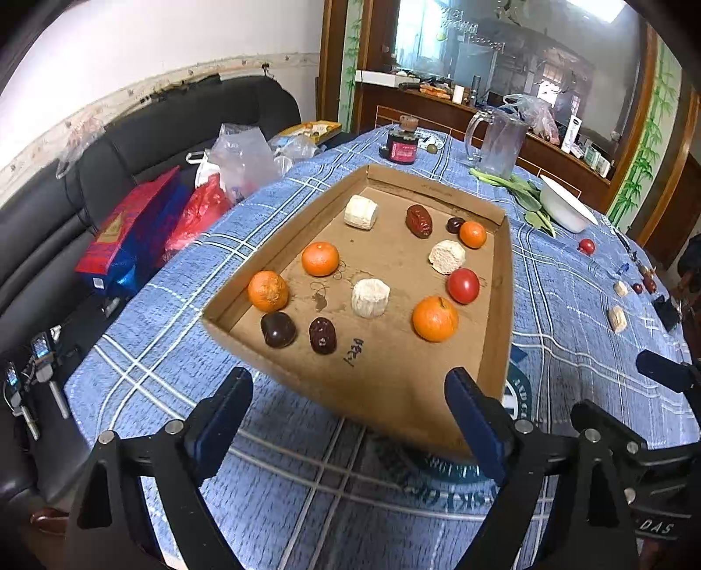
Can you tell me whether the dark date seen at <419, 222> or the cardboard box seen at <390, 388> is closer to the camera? That would be the cardboard box.
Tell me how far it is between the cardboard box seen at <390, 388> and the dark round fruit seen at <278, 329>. Just about 88 millimeters.
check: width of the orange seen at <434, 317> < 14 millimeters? No.
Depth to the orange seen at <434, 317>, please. Looks like 189 millimeters.
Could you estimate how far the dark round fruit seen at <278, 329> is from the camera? 182 millimeters from the camera.
